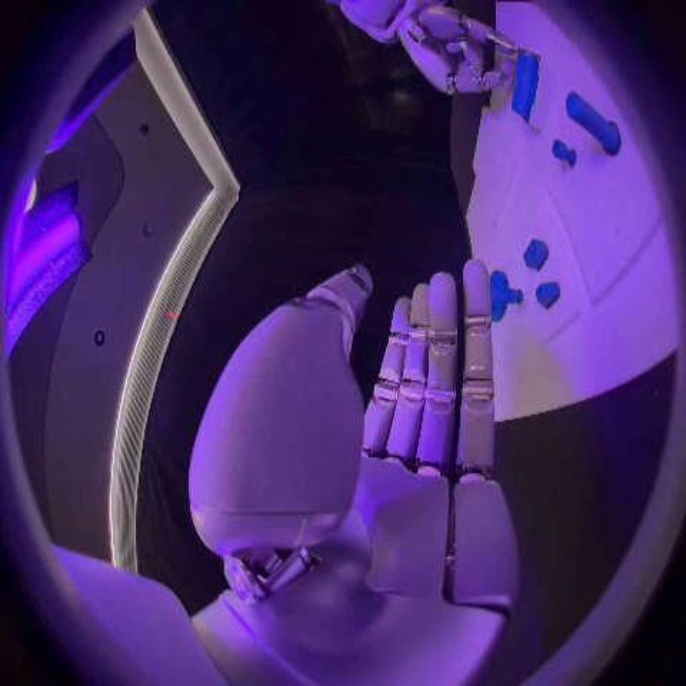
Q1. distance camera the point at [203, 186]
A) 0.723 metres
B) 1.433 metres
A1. B

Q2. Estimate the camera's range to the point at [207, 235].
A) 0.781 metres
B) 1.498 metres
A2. B

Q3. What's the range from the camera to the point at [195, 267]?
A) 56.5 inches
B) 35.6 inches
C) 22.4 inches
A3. A

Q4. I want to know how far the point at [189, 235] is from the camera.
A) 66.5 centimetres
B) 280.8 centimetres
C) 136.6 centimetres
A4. C

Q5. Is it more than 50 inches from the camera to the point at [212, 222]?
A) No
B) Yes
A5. B

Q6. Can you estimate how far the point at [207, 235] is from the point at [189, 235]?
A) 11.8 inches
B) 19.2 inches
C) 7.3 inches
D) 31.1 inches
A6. C

